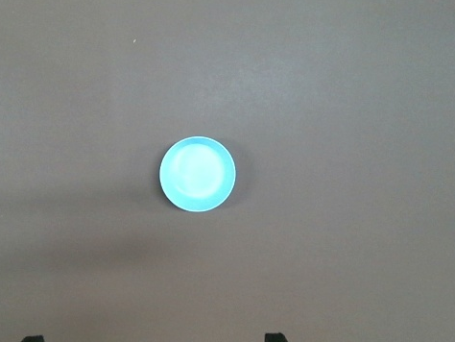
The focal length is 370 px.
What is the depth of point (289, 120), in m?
0.603
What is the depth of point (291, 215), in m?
0.638
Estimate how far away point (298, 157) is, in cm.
61.6
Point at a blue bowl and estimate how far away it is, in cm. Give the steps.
Position in the image: (198, 165)
Edges: (171, 147), (224, 200)
Span in pixels = √((224 - 171)² + (200 - 147)²) = 75 px
Real span ≈ 12.1 cm
Distance from the camera = focal length × real span / span in pixels = 370 × 12.1 / 75 = 59.7 cm
